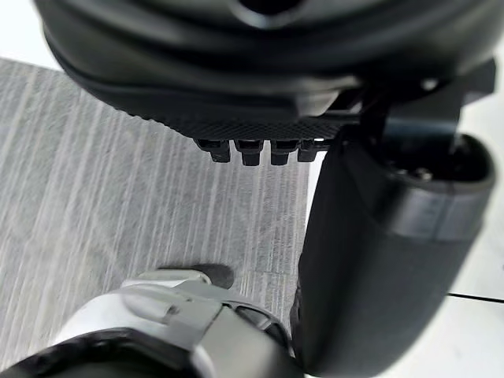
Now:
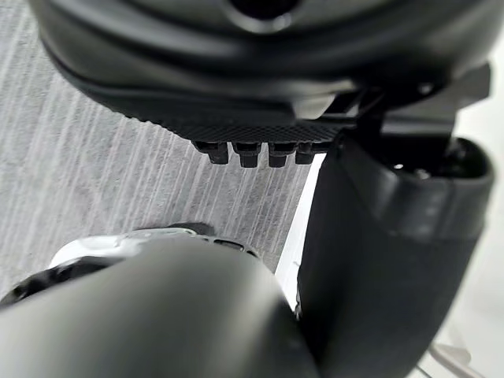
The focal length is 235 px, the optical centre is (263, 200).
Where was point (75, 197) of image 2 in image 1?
[89, 261]
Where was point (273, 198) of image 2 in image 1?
[282, 221]
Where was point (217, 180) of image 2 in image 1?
[228, 215]
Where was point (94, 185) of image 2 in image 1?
[108, 244]
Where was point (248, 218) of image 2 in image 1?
[263, 245]
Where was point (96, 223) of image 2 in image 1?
[113, 283]
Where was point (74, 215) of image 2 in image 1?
[89, 280]
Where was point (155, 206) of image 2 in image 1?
[173, 252]
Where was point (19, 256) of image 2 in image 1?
[30, 340]
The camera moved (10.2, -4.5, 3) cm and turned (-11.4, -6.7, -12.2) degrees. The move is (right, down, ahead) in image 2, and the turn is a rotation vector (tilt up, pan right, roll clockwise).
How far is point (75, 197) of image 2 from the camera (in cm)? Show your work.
In image 1: (89, 261)
Lens distortion: small
Corrected for the turn = (89, 261) rotated by (11.4, 6.7, 12.2) degrees = (127, 179)
Shift in x = 127 − 75 = 52 px
Pixels from centre = 127 − 263 = -136 px
Depth = (focal length × move right − pixels from centre × move ahead) / shift = (235 × 10.2 − (-136) × 3) / 52 = (2397 − (-408)) / 52 = 2805 / 52 = 53.9 cm
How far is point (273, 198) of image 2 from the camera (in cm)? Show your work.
In image 1: (282, 221)
Lens distortion: small
Corrected for the turn = (282, 221) rotated by (11.4, 6.7, 12.2) degrees = (310, 181)
Shift in x = 310 − 273 = 37 px
Pixels from centre = 310 − 263 = 47 px
Depth = (focal length × move right − pixels from centre × move ahead) / shift = (235 × 10.2 − 47 × 3) / 37 = (2397 − 141) / 37 = 2256 / 37 = 61.0 cm
